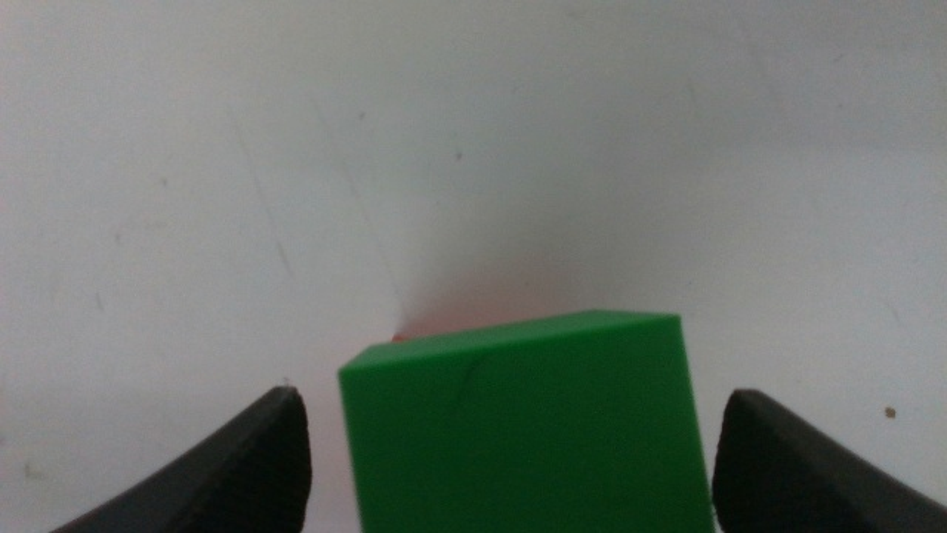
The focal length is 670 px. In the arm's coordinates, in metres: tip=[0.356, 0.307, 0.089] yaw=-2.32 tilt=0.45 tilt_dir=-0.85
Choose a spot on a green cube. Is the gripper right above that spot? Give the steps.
Green cube: at (518, 431)
Spot straight below the gripper: (511, 443)
Error right in the image ≈ -0.001 m
Error up in the image ≈ 0.004 m
Image right, in the arm's axes = (cos(yaw), sin(yaw)) = (cos(-2.32), sin(-2.32)) = (-0.681, -0.732)
Image up, in the arm's axes = (-sin(yaw), cos(yaw)) = (0.732, -0.681)
Move = error right × image right + error up × image up = -0.001 × (-0.681, -0.732) + 0.004 × (0.732, -0.681) = (0.004, -0.002) m
Goal = tip + move = (0.356, 0.307) + (0.004, -0.002) = (0.360, 0.305) m
Distance to move = √(0.004² + (-0.002)²) = 0.004 m
Lined up (within 0.02 m)? 0.004 < 0.02, so yes
